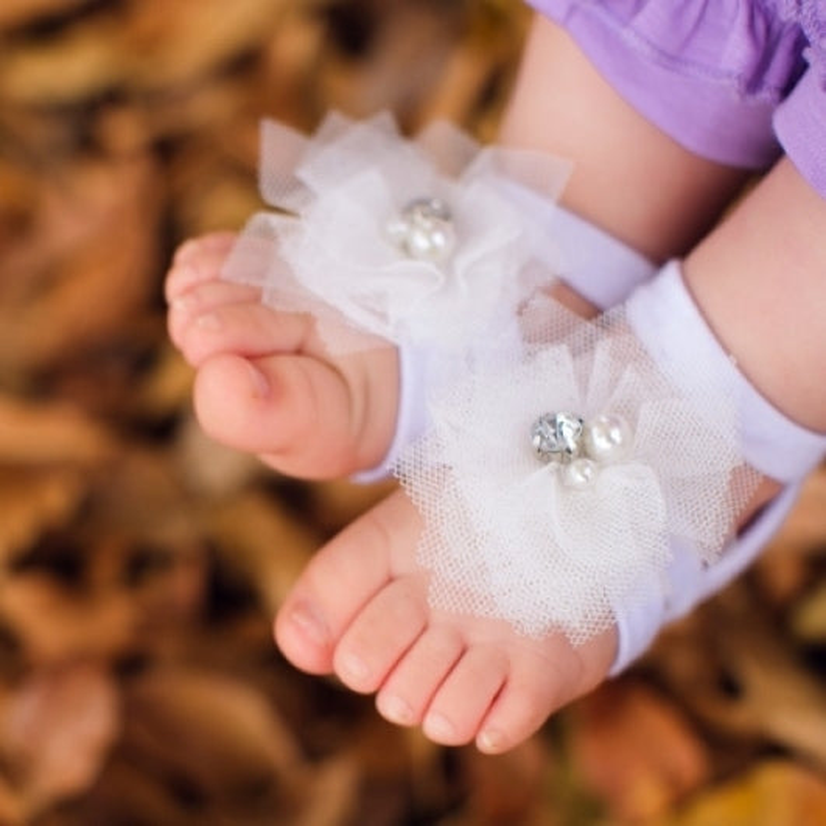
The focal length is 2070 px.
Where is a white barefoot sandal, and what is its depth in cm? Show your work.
Location: (576, 476)
Edge pixels: (423, 563), (731, 386)
Size in pixels = sqrt((731 - 423)^2 + (563 - 386)^2) = 355 px
Real size ≈ 6.0 cm
Distance from the camera = focal length * real size / size in pixels = 2070 * 6.0 / 355 = 35.0 cm
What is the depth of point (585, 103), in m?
0.382
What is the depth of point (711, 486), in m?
0.348
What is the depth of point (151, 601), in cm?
49.3
